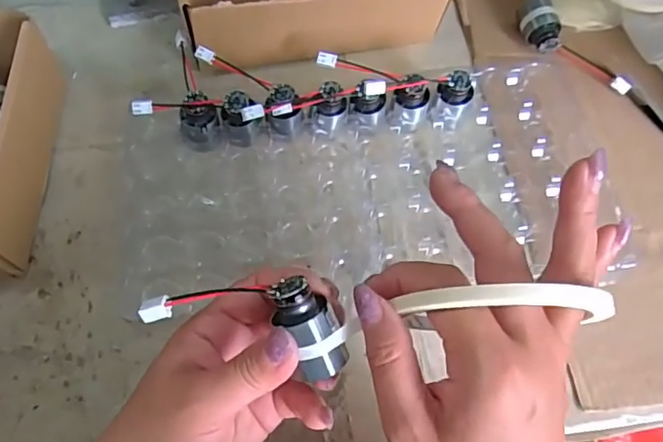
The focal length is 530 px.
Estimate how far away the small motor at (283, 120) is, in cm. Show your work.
Edges: (283, 84), (283, 135)
Physical size ≈ 3.9 cm
Apparent size = 135 − 84 = 51 px
Depth = focal length × physical size ÷ apparent size = 530 × 3.9 ÷ 51 = 40.5 cm
